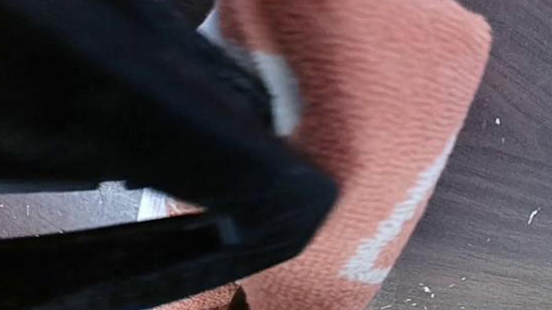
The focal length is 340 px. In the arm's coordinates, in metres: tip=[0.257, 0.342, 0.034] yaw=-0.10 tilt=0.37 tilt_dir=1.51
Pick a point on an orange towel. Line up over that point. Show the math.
Orange towel: at (369, 63)
Where the gripper would land: (293, 253)
Offset right in the picture ≈ 0.012 m
Offset up in the picture ≈ 0.062 m
Picture right, in the arm's axes = (cos(yaw), sin(yaw)) = (cos(-0.10), sin(-0.10)) = (0.995, -0.100)
Picture up, in the arm's axes = (-sin(yaw), cos(yaw)) = (0.100, 0.995)
Move = offset right × picture right + offset up × picture up = 0.012 × (0.995, -0.100) + 0.062 × (0.100, 0.995) = (0.018, 0.060) m
Goal = tip + move = (0.257, 0.342) + (0.018, 0.060) = (0.275, 0.402) m
Distance to move = √(0.018² + 0.060²) = 0.063 m
Already lined up (within 0.02 m)? 0.063 ≥ 0.02, so no
